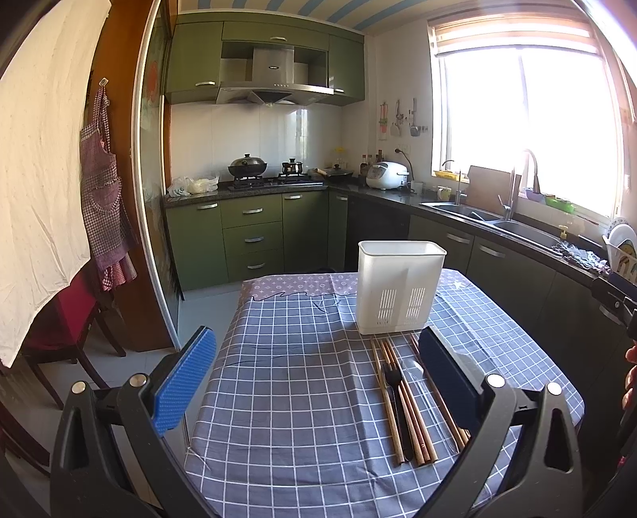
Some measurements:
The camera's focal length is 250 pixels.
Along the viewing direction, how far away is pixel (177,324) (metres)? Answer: Its depth is about 1.38m.
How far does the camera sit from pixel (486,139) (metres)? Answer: Roughly 1.22m from the viewpoint.
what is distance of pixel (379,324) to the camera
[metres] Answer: It's 0.42m away.
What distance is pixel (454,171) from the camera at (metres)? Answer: Looks like 1.50m.
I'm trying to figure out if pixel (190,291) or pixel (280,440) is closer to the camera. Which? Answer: Pixel (280,440) is in front.
